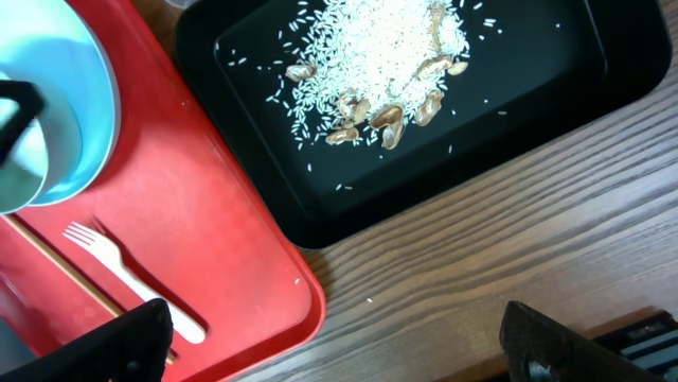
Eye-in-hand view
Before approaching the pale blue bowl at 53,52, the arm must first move 22 cm left and 6 cm up.
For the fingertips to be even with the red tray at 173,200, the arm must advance 20 cm.
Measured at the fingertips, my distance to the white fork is 31 cm.
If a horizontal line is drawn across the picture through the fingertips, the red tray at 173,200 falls above it.
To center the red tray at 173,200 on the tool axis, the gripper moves 14 cm left and 6 cm down.
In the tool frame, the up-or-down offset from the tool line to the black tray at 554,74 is 4 cm up.
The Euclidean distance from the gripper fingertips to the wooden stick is 36 cm.
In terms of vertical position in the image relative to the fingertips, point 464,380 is further down.
